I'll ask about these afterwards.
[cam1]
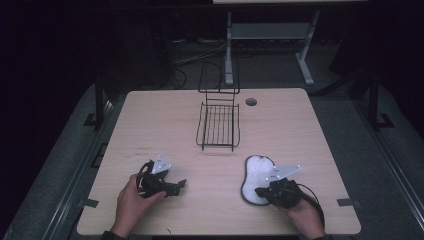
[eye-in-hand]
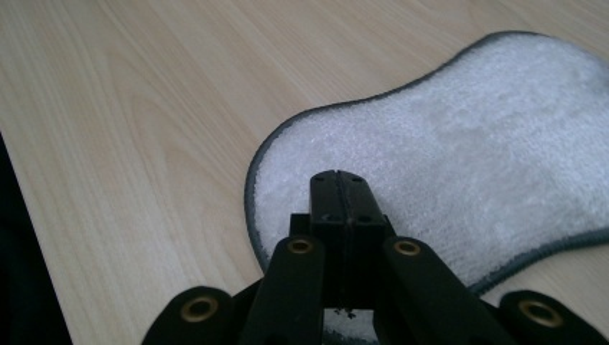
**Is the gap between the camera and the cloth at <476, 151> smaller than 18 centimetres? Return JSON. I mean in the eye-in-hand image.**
{"value": true}

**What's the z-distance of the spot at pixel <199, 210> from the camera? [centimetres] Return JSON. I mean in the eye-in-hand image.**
{"value_cm": 13.9}

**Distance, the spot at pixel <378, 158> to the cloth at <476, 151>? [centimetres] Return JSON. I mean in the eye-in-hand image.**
{"value_cm": 4.3}

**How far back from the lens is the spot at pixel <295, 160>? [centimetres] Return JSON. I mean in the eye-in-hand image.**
{"value_cm": 14.5}

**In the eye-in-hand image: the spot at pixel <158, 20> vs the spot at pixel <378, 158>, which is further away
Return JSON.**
{"value": "spot at pixel <158, 20>"}

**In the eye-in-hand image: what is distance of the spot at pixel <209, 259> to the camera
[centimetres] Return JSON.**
{"value_cm": 13.0}

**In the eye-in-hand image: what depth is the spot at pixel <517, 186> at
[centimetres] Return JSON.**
{"value_cm": 13.0}

